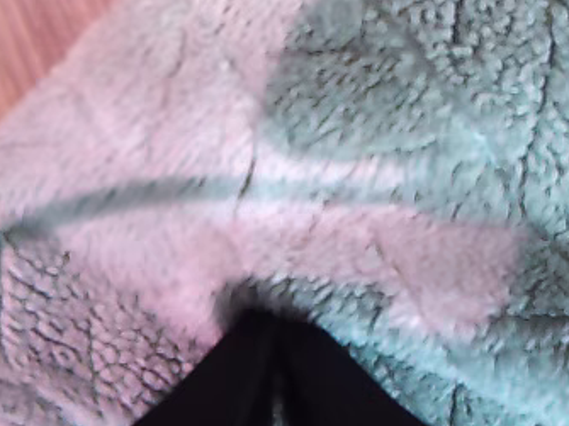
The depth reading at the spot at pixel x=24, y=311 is 12.8 centimeters.
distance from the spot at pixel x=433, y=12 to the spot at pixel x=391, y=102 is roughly 1.4 centimeters
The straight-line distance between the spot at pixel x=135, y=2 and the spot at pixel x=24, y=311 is 5.4 centimeters.
